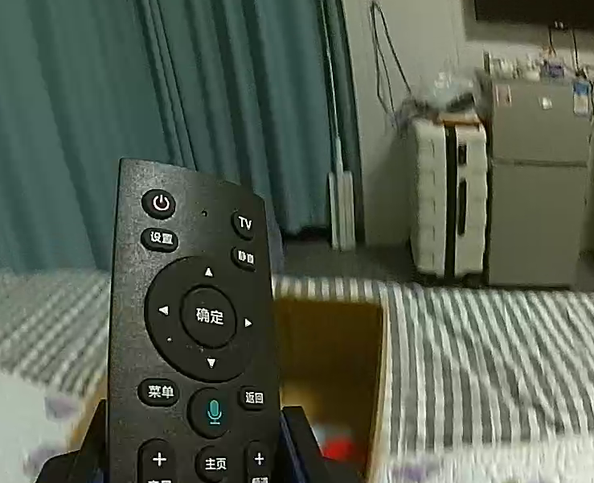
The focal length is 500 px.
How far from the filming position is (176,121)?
2.31 metres

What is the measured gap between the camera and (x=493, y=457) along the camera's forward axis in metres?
0.38

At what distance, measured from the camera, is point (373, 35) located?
1999 millimetres

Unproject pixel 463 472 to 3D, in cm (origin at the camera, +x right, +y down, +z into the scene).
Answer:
(15.0, 19.0, 37.6)

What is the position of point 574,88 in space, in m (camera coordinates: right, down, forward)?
(1.032, -0.563, 1.551)

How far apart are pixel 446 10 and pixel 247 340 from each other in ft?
6.98

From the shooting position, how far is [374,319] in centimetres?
43.2

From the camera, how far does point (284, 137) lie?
228.7 cm

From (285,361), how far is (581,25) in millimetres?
2011

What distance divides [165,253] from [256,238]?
0.02 metres

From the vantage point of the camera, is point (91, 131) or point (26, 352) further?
point (91, 131)

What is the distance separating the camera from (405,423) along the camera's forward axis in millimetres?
440

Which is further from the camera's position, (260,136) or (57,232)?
(260,136)

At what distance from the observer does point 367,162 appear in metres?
2.25

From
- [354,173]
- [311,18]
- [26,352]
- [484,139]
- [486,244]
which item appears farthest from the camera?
[354,173]

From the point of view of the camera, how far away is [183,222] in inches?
4.48

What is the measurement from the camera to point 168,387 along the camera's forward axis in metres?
0.09

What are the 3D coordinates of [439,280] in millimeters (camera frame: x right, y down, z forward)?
(589, 149, 1983)

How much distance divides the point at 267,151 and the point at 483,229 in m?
1.08

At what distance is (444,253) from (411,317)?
1.38 m

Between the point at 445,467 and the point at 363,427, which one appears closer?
the point at 445,467

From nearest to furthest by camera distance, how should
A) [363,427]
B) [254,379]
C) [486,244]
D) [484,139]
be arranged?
[254,379] → [363,427] → [484,139] → [486,244]

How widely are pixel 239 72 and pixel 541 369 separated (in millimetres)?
2022
